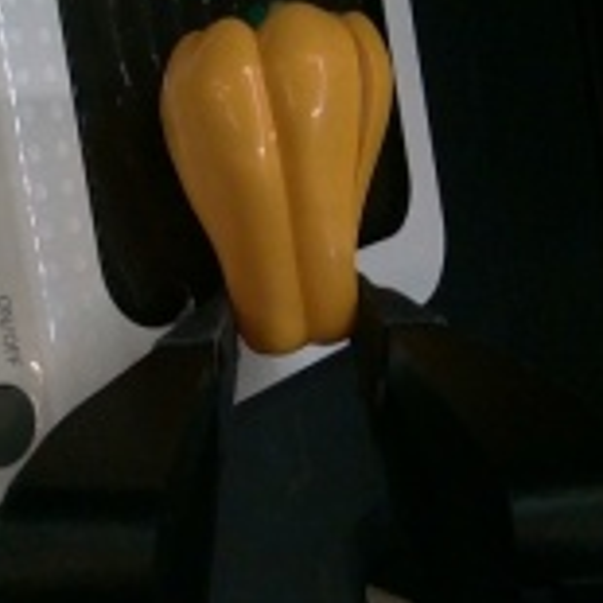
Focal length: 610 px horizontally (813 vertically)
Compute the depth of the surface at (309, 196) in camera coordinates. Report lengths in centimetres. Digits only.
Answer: 12.7
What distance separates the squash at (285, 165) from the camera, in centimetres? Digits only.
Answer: 12.5
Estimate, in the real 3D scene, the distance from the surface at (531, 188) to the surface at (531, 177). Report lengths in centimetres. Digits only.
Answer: 0.5
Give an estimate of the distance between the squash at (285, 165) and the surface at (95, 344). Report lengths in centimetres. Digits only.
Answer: 5.3
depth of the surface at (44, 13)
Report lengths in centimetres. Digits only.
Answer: 12.9
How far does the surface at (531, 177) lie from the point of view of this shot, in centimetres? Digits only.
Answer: 31.1
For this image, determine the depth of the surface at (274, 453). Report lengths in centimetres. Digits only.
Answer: 20.8
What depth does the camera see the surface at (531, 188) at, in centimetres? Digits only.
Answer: 31.1
